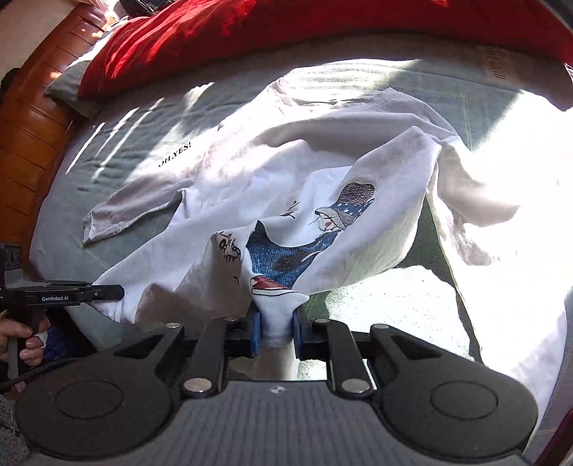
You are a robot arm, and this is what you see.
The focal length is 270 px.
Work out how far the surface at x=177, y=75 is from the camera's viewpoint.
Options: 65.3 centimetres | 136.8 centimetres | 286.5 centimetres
65.3 centimetres

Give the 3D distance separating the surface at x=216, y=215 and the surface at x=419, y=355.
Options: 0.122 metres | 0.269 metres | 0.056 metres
0.269 metres

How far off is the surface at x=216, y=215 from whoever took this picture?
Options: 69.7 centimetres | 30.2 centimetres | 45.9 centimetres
30.2 centimetres

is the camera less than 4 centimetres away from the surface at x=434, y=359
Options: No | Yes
No

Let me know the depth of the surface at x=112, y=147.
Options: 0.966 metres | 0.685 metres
0.685 metres

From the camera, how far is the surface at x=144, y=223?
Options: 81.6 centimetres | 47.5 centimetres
47.5 centimetres

